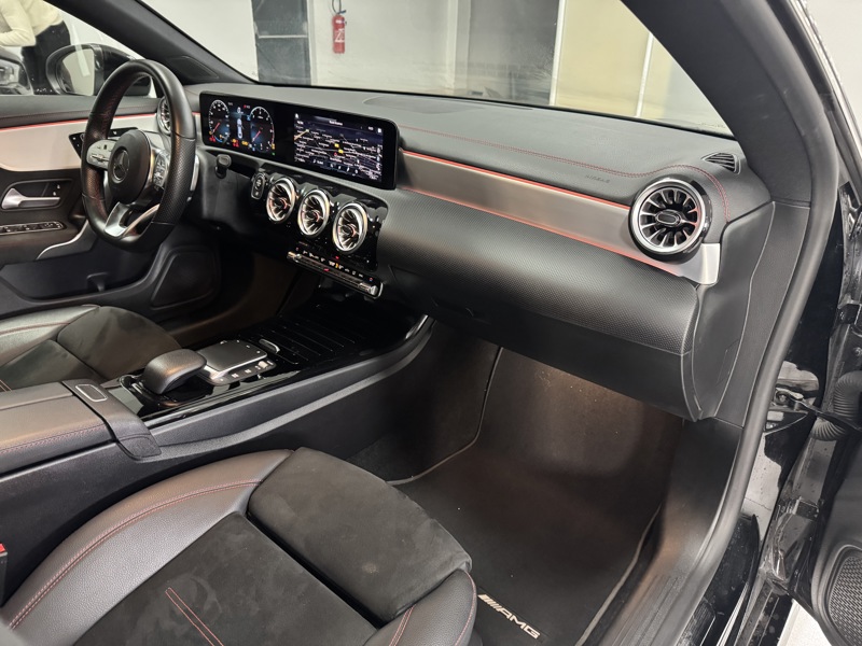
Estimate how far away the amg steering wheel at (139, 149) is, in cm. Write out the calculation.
Edges: (138, 58), (138, 250)
Actual size ~ 37.1 cm
Size in pixels = 250 - 58 = 192 px
Focal length ~ 600 px
Depth = focal length * actual size / size in pixels = 600 * 37.1 / 192 = 115.9 cm
